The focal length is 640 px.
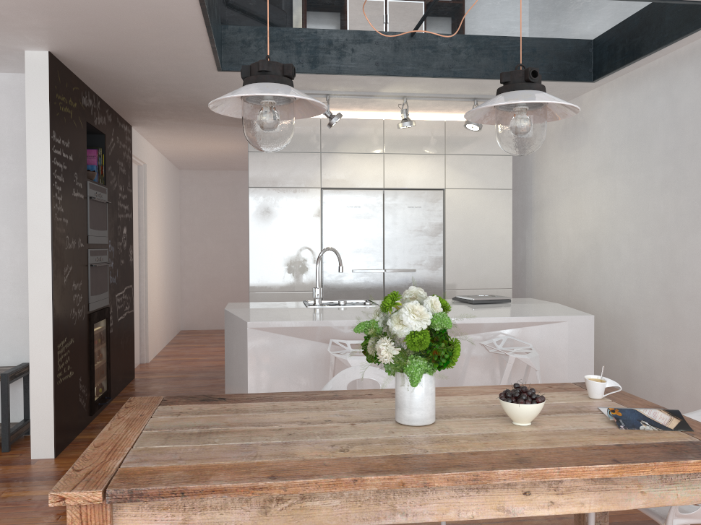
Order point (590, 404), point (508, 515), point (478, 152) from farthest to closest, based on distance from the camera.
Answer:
point (478, 152)
point (590, 404)
point (508, 515)

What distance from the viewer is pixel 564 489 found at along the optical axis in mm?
1718

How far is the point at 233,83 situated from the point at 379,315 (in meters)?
3.17

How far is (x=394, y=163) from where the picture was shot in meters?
5.74

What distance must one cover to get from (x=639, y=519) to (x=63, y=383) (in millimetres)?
3424

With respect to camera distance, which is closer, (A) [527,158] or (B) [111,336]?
(B) [111,336]

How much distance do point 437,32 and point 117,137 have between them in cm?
299

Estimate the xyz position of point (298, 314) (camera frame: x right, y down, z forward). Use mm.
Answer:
(-320, 322, 3966)

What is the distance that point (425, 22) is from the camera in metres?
4.30

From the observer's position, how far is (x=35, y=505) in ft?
10.6

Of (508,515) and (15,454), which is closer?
(508,515)

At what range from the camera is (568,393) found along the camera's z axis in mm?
2488

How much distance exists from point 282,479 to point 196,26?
8.89 feet

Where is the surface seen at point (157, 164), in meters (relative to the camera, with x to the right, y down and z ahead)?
(-2.39, -1.22, 7.93)

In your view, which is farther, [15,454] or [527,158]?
[527,158]

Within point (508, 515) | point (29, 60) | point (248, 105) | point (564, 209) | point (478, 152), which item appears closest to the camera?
point (508, 515)

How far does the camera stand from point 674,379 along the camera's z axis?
3.99 metres

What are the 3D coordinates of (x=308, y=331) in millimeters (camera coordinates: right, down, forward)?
(-245, 404, 3772)

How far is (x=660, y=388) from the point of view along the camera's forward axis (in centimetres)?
414

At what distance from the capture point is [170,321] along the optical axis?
8946mm

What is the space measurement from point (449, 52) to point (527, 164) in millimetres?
1999

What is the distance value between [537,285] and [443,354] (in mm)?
4225

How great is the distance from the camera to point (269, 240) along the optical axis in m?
5.61
